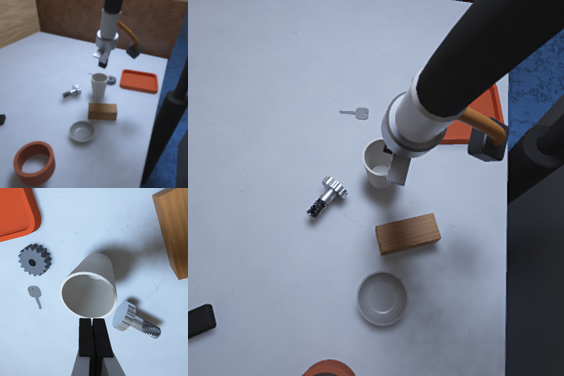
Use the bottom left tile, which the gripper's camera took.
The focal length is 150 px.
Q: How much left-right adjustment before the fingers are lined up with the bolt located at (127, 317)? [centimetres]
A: 6.3 to the right
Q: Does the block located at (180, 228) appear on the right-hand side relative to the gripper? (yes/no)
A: yes
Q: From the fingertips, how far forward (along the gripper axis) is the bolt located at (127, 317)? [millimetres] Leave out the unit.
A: 98
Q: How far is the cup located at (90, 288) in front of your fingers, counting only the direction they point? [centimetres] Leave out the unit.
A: 11.8
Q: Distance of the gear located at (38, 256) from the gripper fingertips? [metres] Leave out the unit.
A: 0.159
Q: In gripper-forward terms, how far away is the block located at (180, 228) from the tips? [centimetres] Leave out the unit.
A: 7.2
